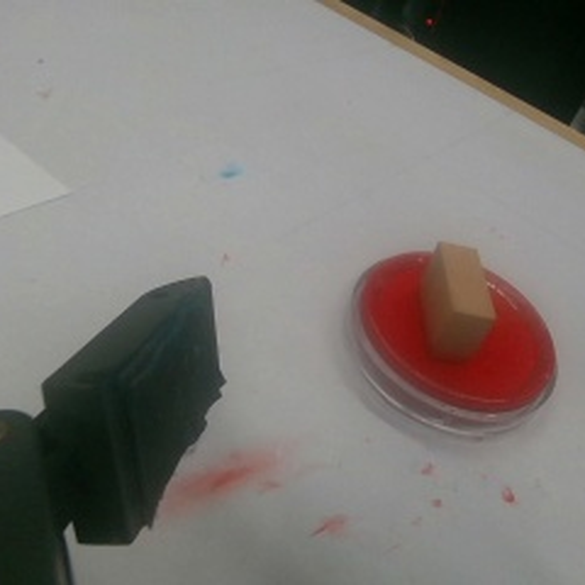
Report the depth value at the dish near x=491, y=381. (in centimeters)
Roughly 17.9 centimeters

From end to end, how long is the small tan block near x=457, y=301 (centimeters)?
Roughly 4.0 centimeters

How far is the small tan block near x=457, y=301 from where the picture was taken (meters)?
Roughly 0.166 meters

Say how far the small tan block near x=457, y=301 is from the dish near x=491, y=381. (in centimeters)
Roughly 3.3 centimeters

